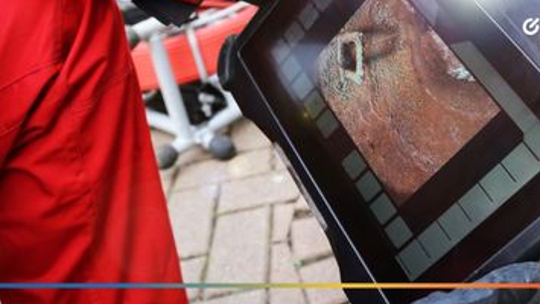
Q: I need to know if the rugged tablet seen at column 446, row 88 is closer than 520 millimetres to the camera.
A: No.
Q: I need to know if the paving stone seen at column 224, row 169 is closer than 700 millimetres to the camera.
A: No.
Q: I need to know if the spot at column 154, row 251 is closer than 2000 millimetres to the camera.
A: Yes.
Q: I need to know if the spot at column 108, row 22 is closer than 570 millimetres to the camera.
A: No.
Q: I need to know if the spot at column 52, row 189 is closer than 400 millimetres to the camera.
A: No.
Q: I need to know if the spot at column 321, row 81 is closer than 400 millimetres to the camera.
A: No.
